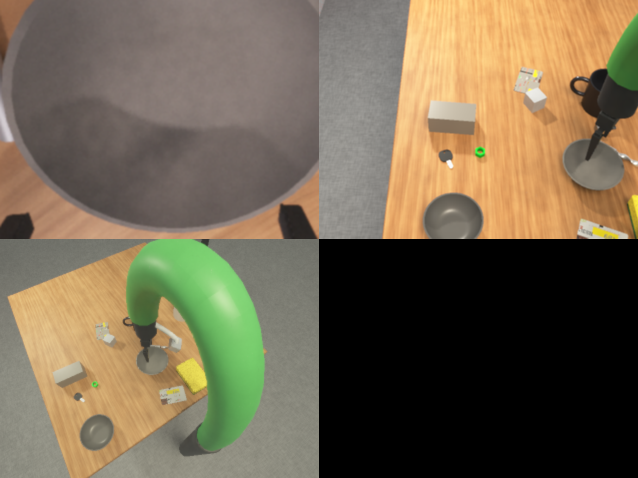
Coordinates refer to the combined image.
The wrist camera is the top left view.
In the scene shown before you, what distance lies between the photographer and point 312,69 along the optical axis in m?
0.125

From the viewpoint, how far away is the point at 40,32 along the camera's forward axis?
11.6cm

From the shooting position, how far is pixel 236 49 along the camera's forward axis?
0.445 feet

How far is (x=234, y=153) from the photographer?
15.9 cm

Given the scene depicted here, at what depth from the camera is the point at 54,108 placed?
14.1 cm

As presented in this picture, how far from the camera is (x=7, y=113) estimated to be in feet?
0.416

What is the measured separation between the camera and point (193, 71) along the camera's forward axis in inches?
5.59

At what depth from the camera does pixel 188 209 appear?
0.161 metres

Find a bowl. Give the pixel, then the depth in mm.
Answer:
(176, 83), 145 mm
